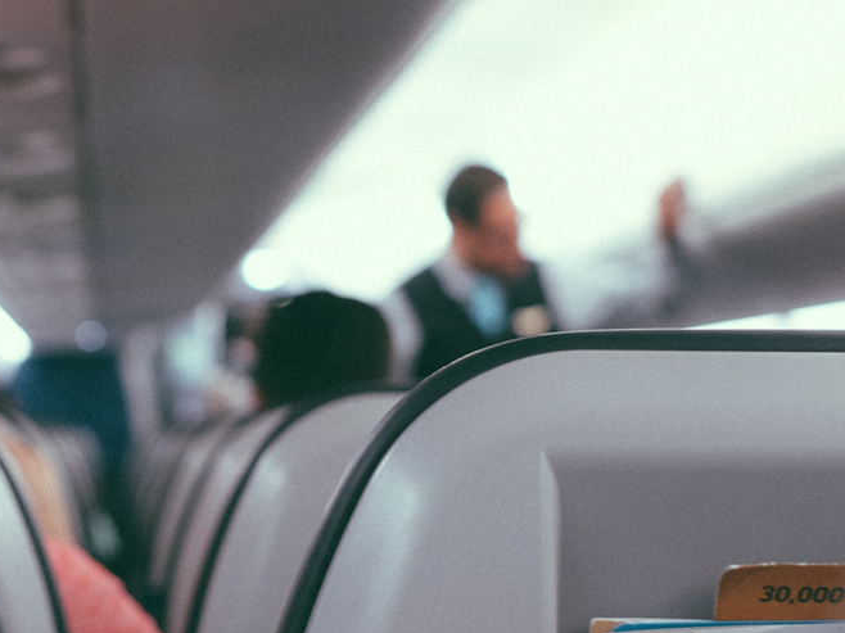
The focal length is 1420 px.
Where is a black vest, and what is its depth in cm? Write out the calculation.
Location: (456, 320)
Opposite edges: (420, 330), (543, 292)
Size in pixels = √((543 − 420)² + (330 − 292)²) = 129 px
Physical size ≈ 29.3 cm
Depth = focal length × physical size ÷ size in pixels = 1420 × 29.3 ÷ 129 = 322.5 cm
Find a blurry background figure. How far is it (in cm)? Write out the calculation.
Location: (519, 285)
Opposite edges: (380, 306), (701, 252)
Size in pixels = √((701 − 380)² + (306 − 252)²) = 326 px
Physical size ≈ 76.8 cm
Depth = focal length × physical size ÷ size in pixels = 1420 × 76.8 ÷ 326 = 334.5 cm
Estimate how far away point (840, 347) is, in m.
1.48
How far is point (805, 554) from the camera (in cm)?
145.8
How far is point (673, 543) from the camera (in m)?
1.46
